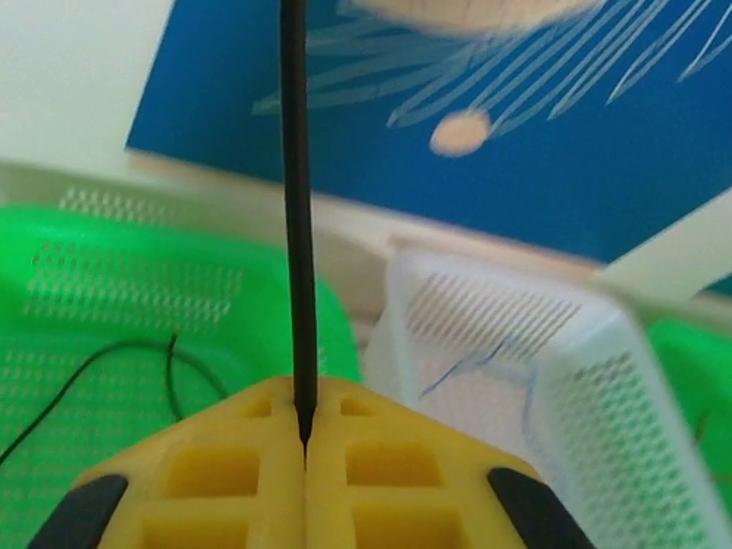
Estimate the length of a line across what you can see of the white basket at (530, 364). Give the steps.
Real size ≈ 29.4 cm
Edges: (389, 271), (719, 504)
Size in the image = √((719 - 389)² + (504 - 271)²) = 404 px
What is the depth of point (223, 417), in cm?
7.8
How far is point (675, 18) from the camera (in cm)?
30.1
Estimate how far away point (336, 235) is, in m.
0.440
